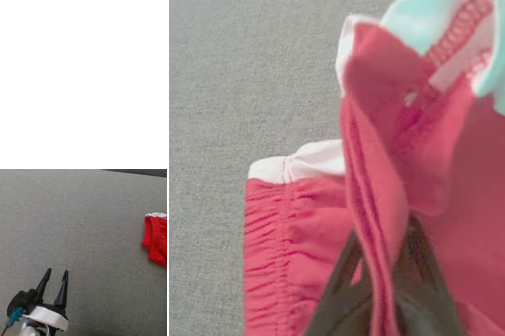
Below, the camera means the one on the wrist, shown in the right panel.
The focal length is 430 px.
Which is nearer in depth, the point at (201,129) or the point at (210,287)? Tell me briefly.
The point at (210,287).
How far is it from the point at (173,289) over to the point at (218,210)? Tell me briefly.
approx 0.045 m
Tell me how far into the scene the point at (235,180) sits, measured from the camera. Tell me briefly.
About 0.226 m from the camera.
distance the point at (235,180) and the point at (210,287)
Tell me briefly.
Roughly 0.054 m.
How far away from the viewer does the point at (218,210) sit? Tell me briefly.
Close to 0.223 m.
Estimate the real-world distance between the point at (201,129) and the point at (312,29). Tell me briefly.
Around 0.085 m.
